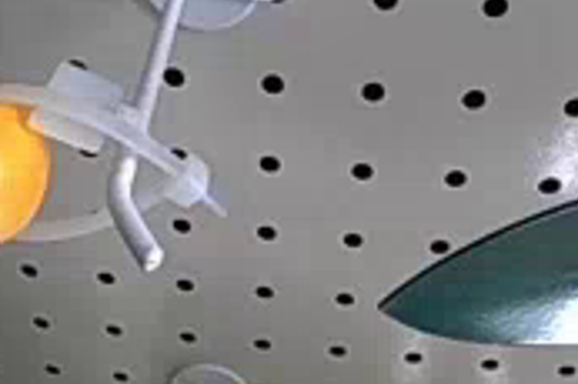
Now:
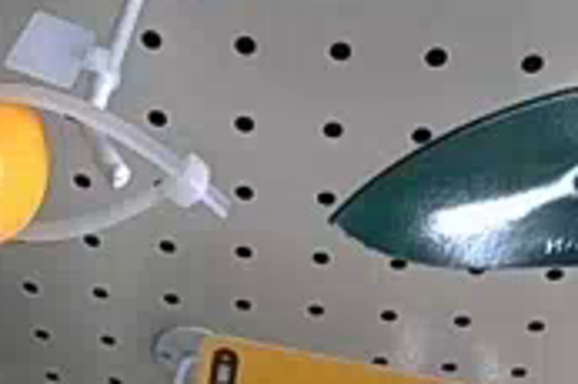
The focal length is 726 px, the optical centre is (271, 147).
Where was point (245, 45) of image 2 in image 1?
[273, 83]
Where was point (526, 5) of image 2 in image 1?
[572, 47]
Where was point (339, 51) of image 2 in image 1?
[371, 92]
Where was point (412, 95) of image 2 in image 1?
[447, 138]
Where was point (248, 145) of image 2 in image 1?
[274, 184]
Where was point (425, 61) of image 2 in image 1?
[463, 104]
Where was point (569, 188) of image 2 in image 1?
out of view
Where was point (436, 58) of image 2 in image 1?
[473, 100]
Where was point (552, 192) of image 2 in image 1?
out of view
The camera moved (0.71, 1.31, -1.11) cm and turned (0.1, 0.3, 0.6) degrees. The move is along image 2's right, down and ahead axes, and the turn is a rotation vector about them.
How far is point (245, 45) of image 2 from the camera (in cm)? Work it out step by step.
In image 1: (273, 83)
Lens distortion: small
Without the rotation = (273, 83) rotated by (-0.1, -0.3, -0.6) degrees = (269, 84)
Disparity in y = 84 - 45 = 39 px
Pixels from centre = 84 - 147 = -63 px
Depth = (focal length * move down - pixels from centre * move ahead) / disparity = (726 * 1.31 - (-63) * (-1.11)) / 39 = (951.06 - 69.93) / 39 = 881.13 / 39 = 22.6 cm
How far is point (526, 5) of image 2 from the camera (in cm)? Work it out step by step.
In image 1: (572, 47)
Lens distortion: small
Without the rotation = (572, 47) rotated by (-0.1, -0.3, -0.6) degrees = (566, 45)
Disparity in x = 566 - 526 = 40 px
Pixels from centre = 566 - 271 = 295 px
Depth = (focal length * move right - pixels from centre * move ahead) / disparity = (726 * 0.71 - 295 * (-1.11)) / 40 = (515.46 - (-327.45)) / 40 = 842.91 / 40 = 21.1 cm
